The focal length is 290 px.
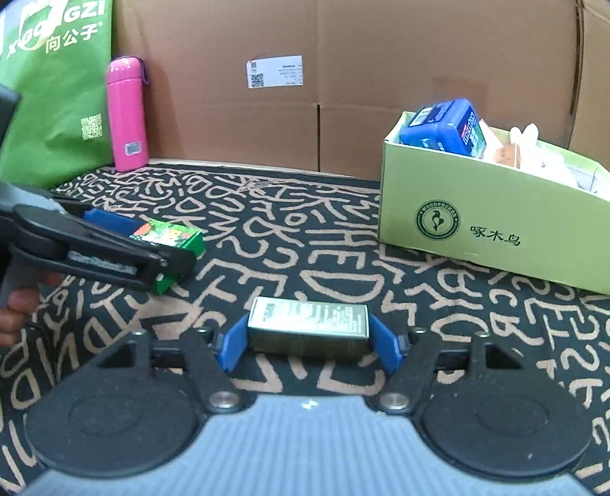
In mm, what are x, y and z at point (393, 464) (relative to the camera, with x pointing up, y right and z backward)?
(-39, 16, -40)

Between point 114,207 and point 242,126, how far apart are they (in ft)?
0.650

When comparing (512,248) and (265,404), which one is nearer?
(265,404)

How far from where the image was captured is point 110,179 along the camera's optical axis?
391mm

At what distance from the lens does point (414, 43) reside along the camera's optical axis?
0.236 meters

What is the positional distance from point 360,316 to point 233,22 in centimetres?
37.8

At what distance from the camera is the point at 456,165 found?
0.523 feet

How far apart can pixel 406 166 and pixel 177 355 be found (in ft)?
0.548

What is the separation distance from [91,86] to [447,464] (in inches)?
25.45

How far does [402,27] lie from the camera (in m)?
0.230

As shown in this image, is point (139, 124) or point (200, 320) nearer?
point (200, 320)

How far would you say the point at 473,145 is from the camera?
0.191 m

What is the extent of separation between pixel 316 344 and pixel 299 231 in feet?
0.447

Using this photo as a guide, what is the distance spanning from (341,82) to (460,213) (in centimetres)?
21.1

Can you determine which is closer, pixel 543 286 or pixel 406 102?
pixel 543 286

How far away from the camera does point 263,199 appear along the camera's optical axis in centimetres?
29.4

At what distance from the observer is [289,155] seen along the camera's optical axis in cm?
36.6

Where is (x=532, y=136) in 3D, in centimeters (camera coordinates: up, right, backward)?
(11.4, 22.9, -21.1)

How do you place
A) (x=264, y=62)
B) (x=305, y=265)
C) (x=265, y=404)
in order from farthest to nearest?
(x=264, y=62) → (x=305, y=265) → (x=265, y=404)

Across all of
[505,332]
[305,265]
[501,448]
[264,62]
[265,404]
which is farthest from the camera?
[264,62]

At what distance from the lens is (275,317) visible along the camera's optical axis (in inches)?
4.81

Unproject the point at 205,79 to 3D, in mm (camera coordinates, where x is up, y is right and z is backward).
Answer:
(238, -142, -344)

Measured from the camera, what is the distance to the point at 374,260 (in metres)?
0.211
